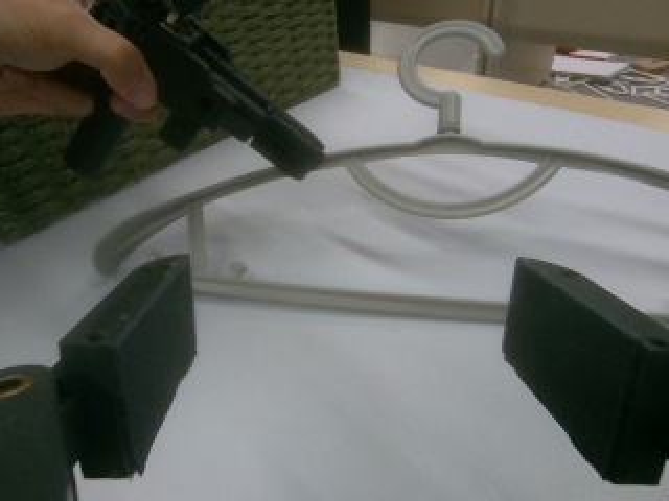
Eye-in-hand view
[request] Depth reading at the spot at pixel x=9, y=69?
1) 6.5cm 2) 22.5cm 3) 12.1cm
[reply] 2
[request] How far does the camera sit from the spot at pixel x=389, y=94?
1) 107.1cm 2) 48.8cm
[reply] 2
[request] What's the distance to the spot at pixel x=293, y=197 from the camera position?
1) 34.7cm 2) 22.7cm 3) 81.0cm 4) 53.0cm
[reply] 1
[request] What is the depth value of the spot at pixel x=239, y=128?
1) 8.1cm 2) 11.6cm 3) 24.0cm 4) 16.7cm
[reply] 3
